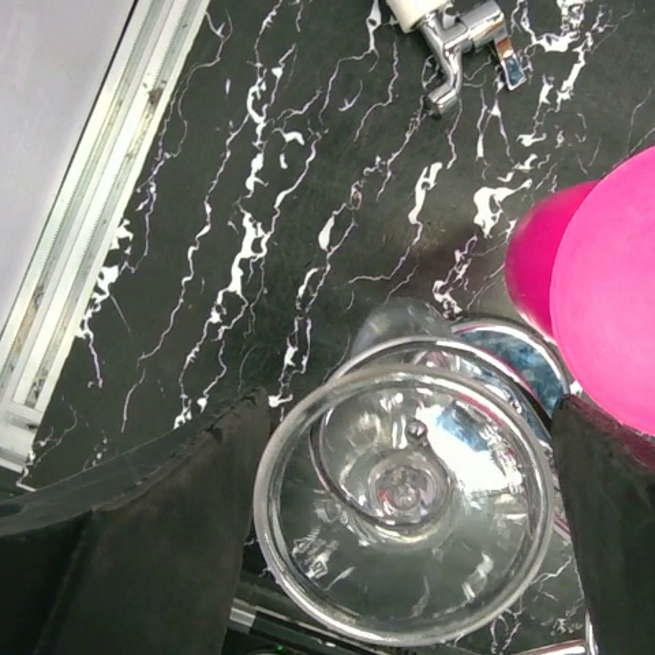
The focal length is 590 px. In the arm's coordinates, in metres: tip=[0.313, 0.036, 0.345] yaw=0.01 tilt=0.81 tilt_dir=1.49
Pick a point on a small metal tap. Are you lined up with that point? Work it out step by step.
Small metal tap: at (476, 30)
Going straight down, the gripper lands at: (406, 403)
Gap right in the picture ≈ 0.077 m
Gap up in the picture ≈ 0.221 m
Picture right, in the arm's axes = (cos(yaw), sin(yaw)) = (cos(0.01), sin(0.01)) = (1.000, 0.010)
Picture up, in the arm's axes = (-sin(yaw), cos(yaw)) = (-0.010, 1.000)
Move = gap right * picture right + gap up * picture up = 0.077 * (1.000, 0.010) + 0.221 * (-0.010, 1.000) = (0.075, 0.222) m
Target = tip + move = (0.313, 0.036) + (0.075, 0.222) = (0.388, 0.258) m
Distance to move = sqrt(0.075^2 + 0.222^2) = 0.234 m
Lined up (within 0.02 m)? 0.234 >= 0.02, so no
